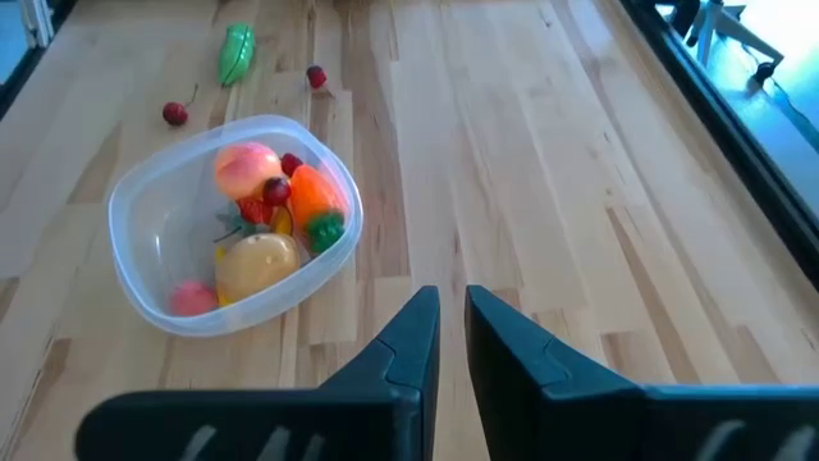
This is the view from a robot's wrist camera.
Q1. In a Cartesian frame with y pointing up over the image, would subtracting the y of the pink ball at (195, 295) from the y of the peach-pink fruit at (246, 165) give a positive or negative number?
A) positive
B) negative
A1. A

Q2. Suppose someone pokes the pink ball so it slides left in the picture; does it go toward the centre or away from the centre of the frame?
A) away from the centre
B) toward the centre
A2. A

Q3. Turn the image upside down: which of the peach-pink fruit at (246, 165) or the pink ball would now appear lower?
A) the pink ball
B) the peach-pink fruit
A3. B

